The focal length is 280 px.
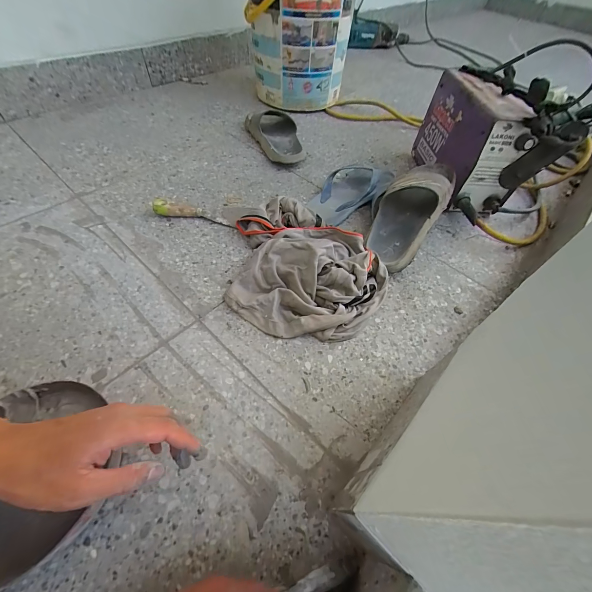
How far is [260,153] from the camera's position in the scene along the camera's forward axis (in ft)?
2.376

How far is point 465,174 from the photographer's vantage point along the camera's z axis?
56.3 centimetres

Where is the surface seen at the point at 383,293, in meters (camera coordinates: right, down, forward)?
(0.144, -0.004, 0.467)

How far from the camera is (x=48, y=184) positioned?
0.597 meters

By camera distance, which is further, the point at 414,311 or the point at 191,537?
the point at 414,311

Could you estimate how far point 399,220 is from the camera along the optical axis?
21.29 inches

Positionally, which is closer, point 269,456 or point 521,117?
point 269,456

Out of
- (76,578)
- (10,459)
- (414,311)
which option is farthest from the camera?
(414,311)

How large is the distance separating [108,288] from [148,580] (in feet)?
1.212

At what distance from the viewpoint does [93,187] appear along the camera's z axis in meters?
0.599

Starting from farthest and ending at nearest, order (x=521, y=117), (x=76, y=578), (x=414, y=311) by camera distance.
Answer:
(x=521, y=117)
(x=414, y=311)
(x=76, y=578)

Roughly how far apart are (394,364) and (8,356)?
52.5 centimetres

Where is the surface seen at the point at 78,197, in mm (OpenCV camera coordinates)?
(-439, -200, 574)

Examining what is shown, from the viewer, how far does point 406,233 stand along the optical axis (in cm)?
51.5

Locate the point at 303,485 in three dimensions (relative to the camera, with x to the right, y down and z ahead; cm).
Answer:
(0.8, 21.1, 31.6)

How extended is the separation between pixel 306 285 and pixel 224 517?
30.1 centimetres

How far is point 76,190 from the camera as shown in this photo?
58.6 centimetres

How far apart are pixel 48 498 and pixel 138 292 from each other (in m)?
0.293

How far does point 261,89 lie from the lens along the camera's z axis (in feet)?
2.897

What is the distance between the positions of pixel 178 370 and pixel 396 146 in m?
0.801

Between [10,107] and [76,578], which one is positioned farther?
[10,107]

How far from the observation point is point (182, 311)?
436 millimetres

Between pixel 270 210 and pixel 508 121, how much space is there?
1.499 ft
